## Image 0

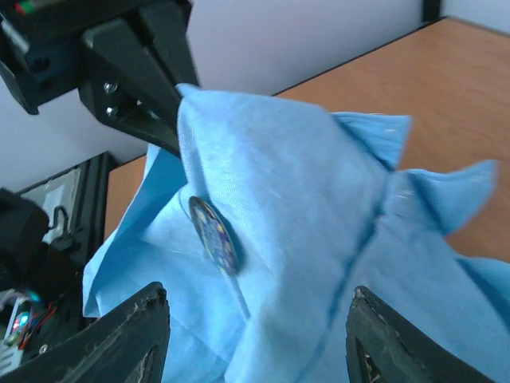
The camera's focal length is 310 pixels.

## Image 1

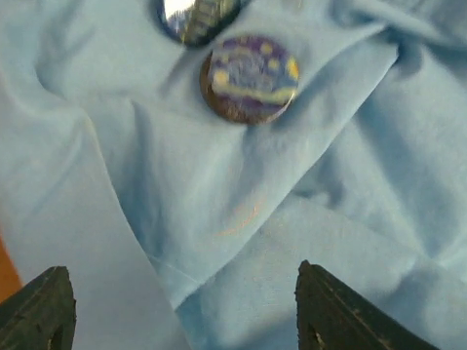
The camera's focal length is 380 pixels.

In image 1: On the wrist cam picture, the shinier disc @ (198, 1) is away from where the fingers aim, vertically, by 2.4 in up.
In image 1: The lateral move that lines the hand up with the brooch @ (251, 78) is 1.2 in right.
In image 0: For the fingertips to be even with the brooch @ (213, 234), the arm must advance 2.2 in.
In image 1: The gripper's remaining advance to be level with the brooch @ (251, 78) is 3.8 in.
